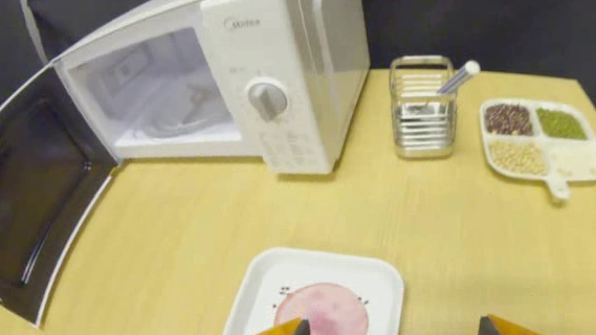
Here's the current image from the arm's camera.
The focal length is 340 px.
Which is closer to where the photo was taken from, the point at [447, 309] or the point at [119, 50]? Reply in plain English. Going with the point at [447, 309].
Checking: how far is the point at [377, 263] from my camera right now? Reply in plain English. The depth is 0.278 meters.
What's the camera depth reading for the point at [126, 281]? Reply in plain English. About 0.351 meters.
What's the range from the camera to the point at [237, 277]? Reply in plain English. 0.318 meters.
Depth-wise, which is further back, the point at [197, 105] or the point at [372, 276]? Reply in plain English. My answer is the point at [197, 105].
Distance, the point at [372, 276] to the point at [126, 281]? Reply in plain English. Approximately 0.292 meters.
